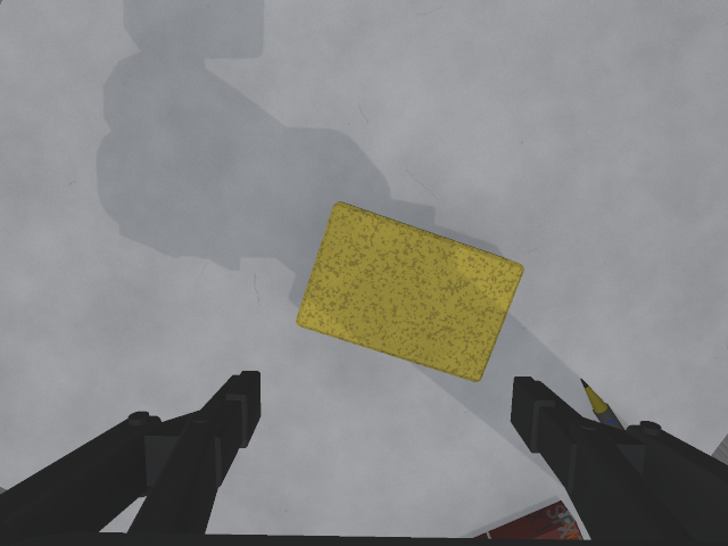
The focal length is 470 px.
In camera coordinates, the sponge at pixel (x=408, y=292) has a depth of 9.4 in.
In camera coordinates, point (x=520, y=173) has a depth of 10.3 in.
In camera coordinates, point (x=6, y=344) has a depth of 10.5 in.
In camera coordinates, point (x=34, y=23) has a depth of 9.5 in.
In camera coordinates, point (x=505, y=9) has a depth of 9.7 in.
